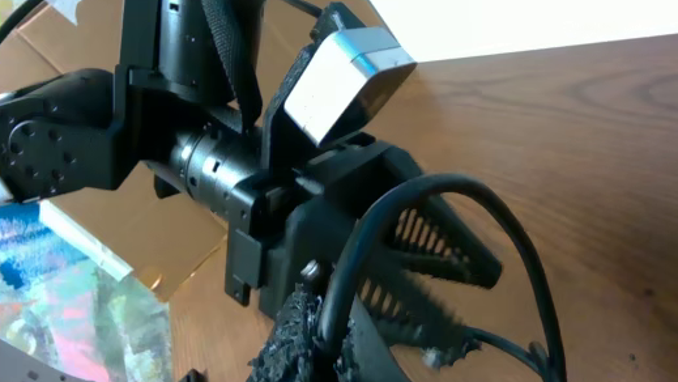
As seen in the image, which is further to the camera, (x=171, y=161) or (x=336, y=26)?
(x=171, y=161)

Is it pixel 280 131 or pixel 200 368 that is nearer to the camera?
pixel 280 131

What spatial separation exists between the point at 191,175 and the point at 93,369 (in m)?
0.946

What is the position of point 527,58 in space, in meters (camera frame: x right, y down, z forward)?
(0.309, -0.219, 0.707)

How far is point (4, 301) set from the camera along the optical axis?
83.5cm

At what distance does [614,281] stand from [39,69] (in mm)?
942

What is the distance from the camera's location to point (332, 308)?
80mm

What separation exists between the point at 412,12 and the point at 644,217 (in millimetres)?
655

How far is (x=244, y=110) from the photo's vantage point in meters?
0.226

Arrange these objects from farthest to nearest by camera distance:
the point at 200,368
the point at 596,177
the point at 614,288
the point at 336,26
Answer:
the point at 200,368
the point at 596,177
the point at 614,288
the point at 336,26

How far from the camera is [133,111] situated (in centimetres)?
22.1

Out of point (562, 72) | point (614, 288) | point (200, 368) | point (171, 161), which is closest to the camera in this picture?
point (171, 161)

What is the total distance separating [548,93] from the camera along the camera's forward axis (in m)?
0.598

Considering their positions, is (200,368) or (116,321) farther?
(116,321)

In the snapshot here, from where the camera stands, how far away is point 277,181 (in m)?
0.190

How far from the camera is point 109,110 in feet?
0.746

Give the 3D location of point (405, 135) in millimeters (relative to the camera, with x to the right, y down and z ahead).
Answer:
(120, -102, 783)

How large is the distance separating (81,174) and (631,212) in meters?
0.434

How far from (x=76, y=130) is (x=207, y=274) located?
747mm

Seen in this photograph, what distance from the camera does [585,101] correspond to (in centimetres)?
53.6

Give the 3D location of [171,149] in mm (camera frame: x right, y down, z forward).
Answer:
(-93, -23, 229)

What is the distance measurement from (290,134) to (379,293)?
8.0 centimetres

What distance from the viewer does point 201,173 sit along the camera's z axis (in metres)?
0.218
